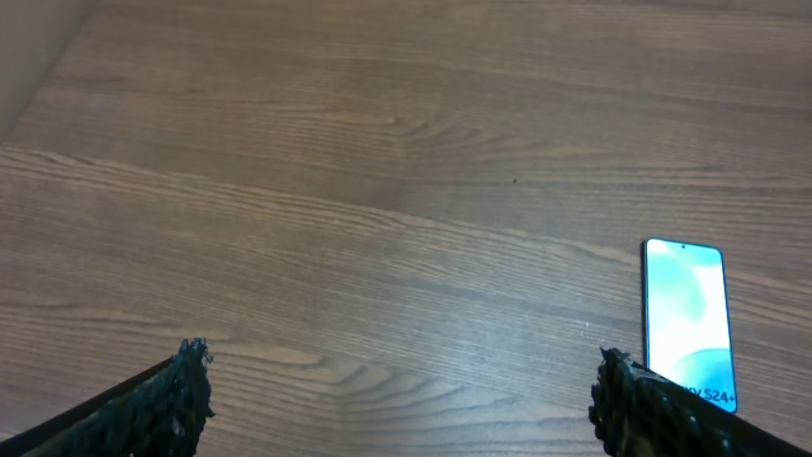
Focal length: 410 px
### Exercise: find the lateral displacement from the fingertips to the phone.
Right 268 millimeters.

### how much further forward from fingertips to the phone
244 millimeters.

